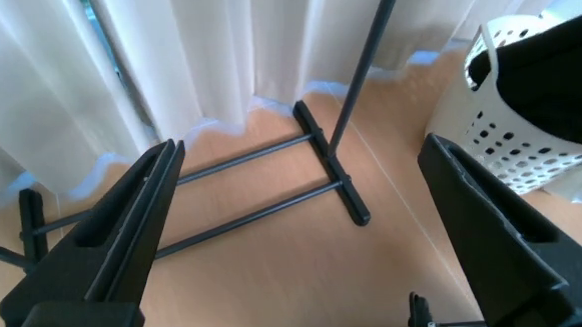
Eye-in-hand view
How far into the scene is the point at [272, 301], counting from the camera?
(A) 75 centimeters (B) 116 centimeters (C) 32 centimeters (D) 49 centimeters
(A) 75 centimeters
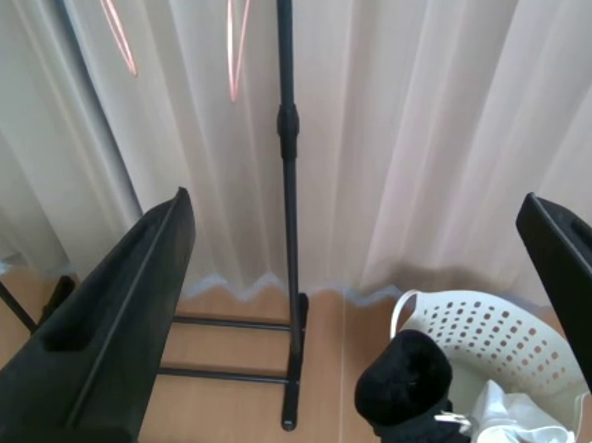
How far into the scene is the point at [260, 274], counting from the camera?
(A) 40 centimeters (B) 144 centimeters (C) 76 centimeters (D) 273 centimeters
(B) 144 centimeters
